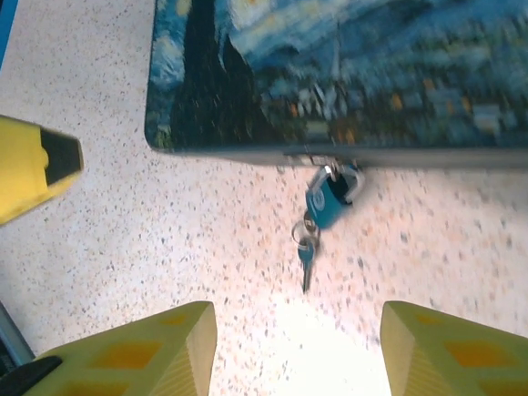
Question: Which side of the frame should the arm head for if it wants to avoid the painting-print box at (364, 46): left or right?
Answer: left

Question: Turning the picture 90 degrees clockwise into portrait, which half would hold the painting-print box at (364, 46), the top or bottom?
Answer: bottom

